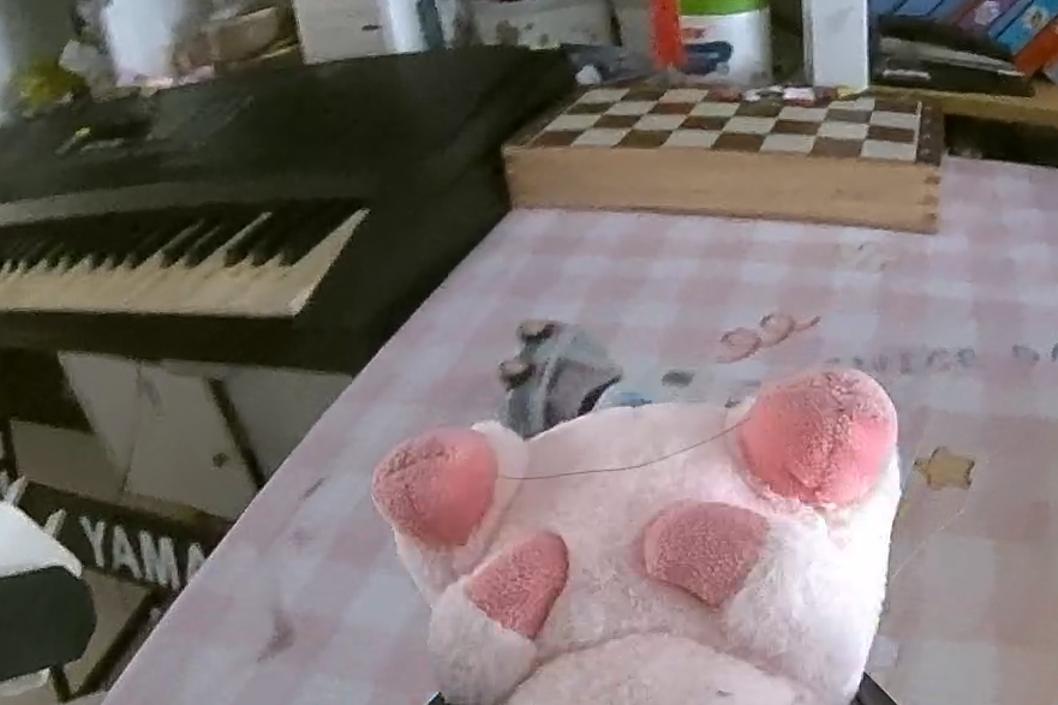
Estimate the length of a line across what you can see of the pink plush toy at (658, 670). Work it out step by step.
Physical span ≈ 5.5 cm
Opposite edges: (449, 702), (875, 638)
Apparent span = √((875 − 449)² + (702 − 638)²) = 431 px
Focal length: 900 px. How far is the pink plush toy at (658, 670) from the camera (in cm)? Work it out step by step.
Distance from the camera = focal length × physical span ÷ apparent span = 900 × 5.5 ÷ 431 = 11.5 cm
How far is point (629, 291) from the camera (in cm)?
49.3
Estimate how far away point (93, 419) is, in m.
1.254
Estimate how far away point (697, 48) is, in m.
0.681
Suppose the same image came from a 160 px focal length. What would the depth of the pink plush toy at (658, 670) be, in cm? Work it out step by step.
Distance from the camera = focal length × physical span ÷ apparent span = 160 × 5.5 ÷ 431 = 2.0 cm
